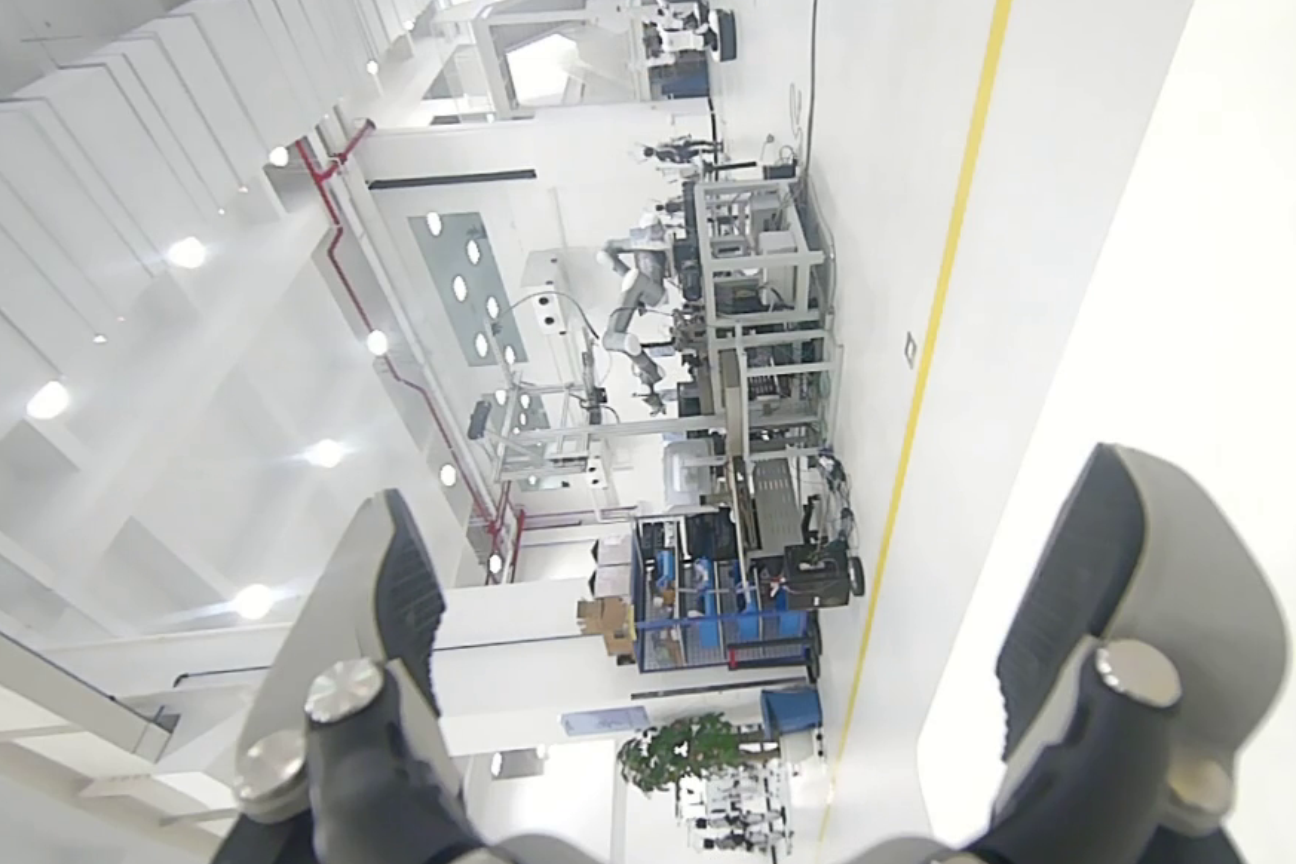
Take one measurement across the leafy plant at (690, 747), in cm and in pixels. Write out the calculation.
True size ≈ 113.5 cm
Edge pixels: (620, 771), (738, 731)
Size in the image = √((738 − 620)² + (771 − 731)²) = 125 px
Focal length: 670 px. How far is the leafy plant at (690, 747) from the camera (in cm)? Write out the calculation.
Depth = focal length × true size / size in the image = 670 × 113.5 / 125 = 608.4 cm
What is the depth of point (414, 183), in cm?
586.7
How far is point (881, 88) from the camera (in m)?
2.870
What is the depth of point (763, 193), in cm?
428.5
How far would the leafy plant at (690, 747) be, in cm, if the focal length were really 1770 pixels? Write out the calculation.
Depth = focal length × true size / size in the image = 1770 × 113.5 / 125 = 1607.2 cm
